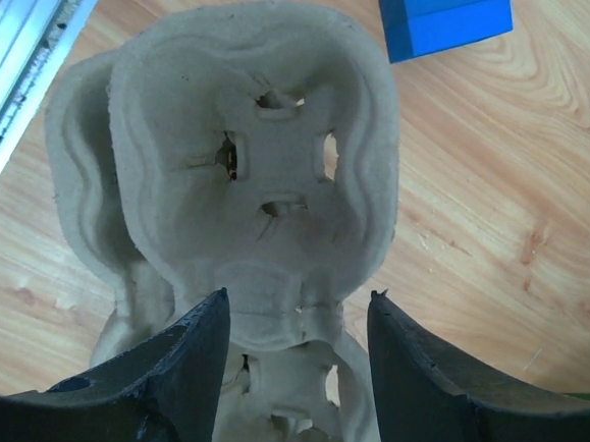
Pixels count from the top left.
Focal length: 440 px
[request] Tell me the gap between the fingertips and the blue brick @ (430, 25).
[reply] about 180 millimetres
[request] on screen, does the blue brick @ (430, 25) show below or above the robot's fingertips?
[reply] above
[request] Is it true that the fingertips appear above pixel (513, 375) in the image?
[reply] yes
